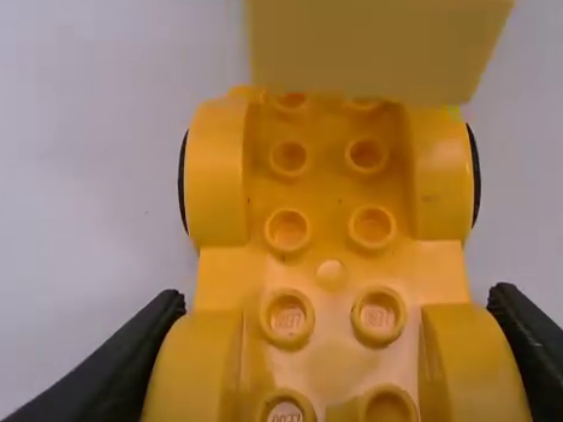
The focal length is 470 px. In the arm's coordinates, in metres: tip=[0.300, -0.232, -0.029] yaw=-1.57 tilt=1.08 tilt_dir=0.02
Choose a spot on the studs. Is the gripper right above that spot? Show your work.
Studs: pixel (367, 156)
Where the gripper would land: (337, 315)
Error right in the image ≈ 0.007 m
Error up in the image ≈ 0.029 m
Image right, in the arm's axes = (cos(yaw), sin(yaw)) = (cos(-1.57), sin(-1.57)) = (0.001, -1.000)
Image up, in the arm's axes = (-sin(yaw), cos(yaw)) = (1.000, 0.001)
Move = error right * image right + error up * image up = 0.007 * (0.001, -1.000) + 0.029 * (1.000, 0.001) = (0.029, -0.007) m
New position = tip + move = (0.300, -0.232) + (0.029, -0.007) = (0.329, -0.239) m
Distance to move = sqrt(0.029^2 + (-0.007)^2) = 0.030 m
Lined up (within 0.02 m)? 0.030 >= 0.02, so no
